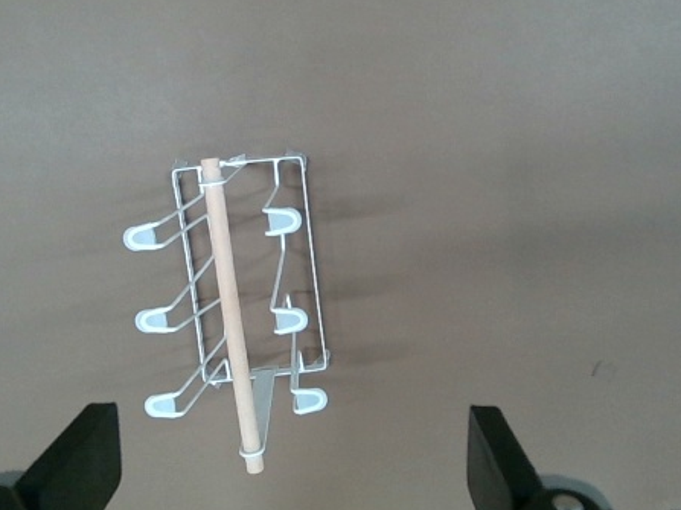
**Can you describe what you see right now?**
I see a white wire rack with several padded prongs and a pale wooden stick, lying on a plain grey-brown surface between my two dark gripper fingers.

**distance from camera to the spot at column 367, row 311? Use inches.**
Roughly 25.1 inches from the viewpoint.

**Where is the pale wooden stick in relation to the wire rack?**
The wooden stick is lying lengthwise across the top of the wire rack.

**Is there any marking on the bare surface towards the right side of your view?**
Yes, there is a small, thin dark mark on the surface near the right edge.

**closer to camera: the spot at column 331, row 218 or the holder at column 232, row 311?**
Closer: the holder at column 232, row 311

